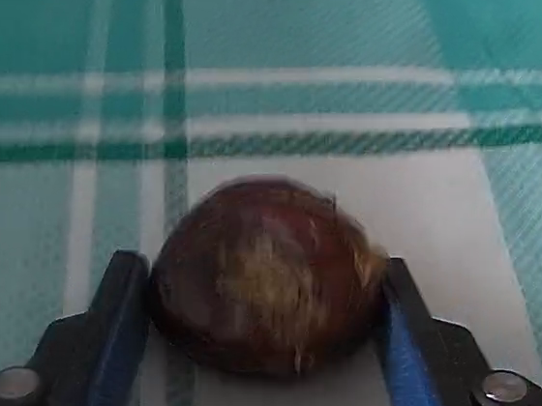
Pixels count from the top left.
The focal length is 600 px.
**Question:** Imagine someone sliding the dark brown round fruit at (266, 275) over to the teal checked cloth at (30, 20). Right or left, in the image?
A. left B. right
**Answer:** A

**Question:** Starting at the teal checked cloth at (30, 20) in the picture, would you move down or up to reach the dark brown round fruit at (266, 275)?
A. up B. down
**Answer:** B

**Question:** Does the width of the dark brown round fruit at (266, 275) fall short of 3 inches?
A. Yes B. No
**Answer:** A

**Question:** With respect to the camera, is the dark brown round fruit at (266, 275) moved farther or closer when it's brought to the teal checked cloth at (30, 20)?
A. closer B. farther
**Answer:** B

